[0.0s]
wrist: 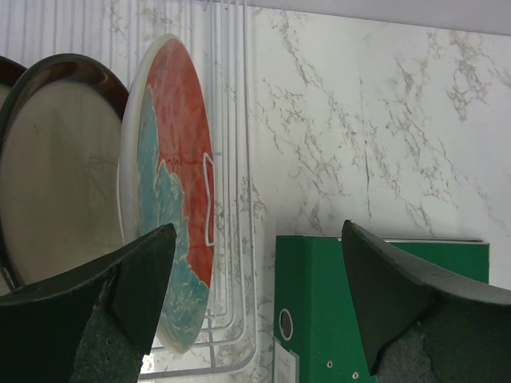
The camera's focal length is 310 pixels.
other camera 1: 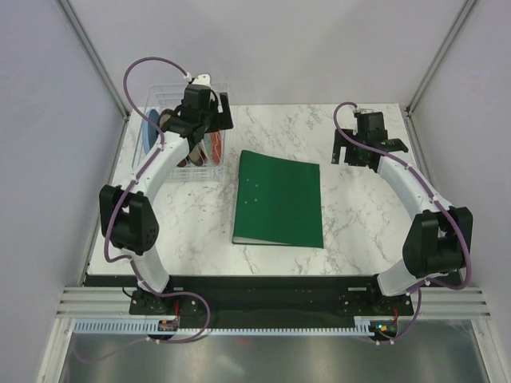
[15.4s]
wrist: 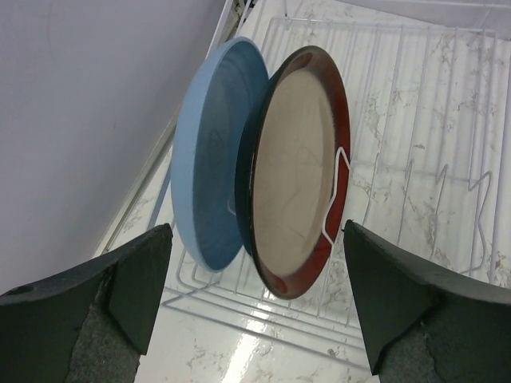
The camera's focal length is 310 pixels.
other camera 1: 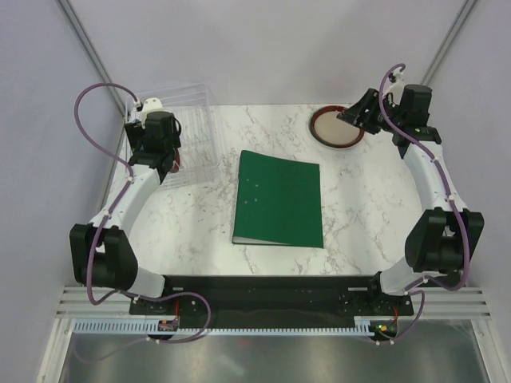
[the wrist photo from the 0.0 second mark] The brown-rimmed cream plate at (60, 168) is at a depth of 20.4 cm.
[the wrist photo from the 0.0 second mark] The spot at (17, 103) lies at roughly 15.7 cm from the camera.
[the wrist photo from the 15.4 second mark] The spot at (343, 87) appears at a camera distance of 29.7 cm.
